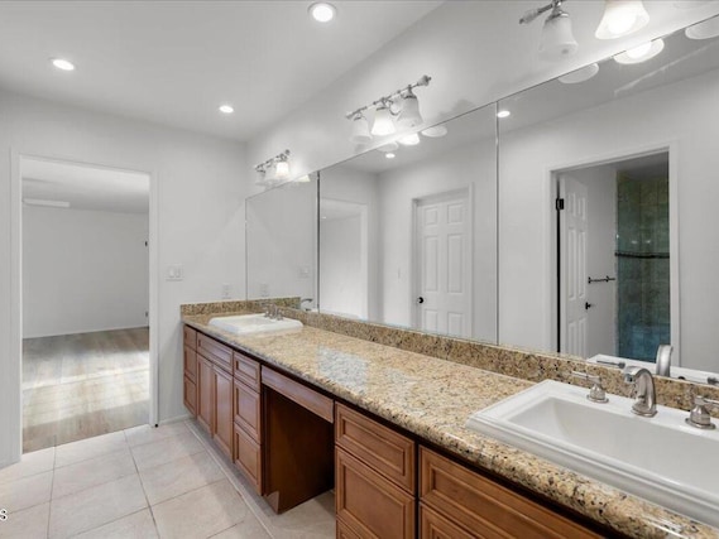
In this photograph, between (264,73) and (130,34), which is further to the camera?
(264,73)

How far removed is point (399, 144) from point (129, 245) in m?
7.22

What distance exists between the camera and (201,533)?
1.75m

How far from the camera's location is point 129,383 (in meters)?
3.95

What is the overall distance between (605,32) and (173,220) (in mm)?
2910

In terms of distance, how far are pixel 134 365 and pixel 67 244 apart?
11.8 ft

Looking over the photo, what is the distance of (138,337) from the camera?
20.9ft

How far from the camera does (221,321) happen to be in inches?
99.6

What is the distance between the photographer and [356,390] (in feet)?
4.04

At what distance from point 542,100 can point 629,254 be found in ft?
2.01

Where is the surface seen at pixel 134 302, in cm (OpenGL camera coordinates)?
(-450, -66, -736)

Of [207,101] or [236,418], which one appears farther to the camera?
[207,101]

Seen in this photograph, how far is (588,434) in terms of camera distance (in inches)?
40.7

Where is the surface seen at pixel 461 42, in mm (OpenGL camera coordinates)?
(427, 948, -1548)

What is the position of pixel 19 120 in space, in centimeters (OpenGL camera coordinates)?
(-222, 97, -240)

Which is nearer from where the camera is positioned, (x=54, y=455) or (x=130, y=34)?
(x=130, y=34)

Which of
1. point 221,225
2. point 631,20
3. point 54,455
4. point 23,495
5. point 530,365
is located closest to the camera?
point 631,20

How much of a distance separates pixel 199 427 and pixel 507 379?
2.50 metres

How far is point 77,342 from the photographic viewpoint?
235 inches

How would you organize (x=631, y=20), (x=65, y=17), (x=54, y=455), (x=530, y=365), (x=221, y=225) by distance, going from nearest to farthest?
(x=631, y=20) < (x=530, y=365) < (x=65, y=17) < (x=54, y=455) < (x=221, y=225)

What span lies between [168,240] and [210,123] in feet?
3.24

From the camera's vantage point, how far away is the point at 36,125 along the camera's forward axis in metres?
2.45

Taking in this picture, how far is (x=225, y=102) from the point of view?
2582 mm
